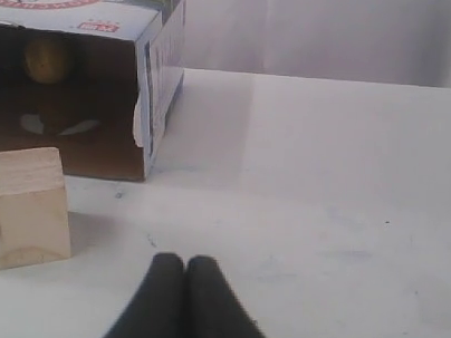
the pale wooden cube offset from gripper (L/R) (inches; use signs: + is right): -4.2
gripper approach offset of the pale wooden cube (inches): 9.1
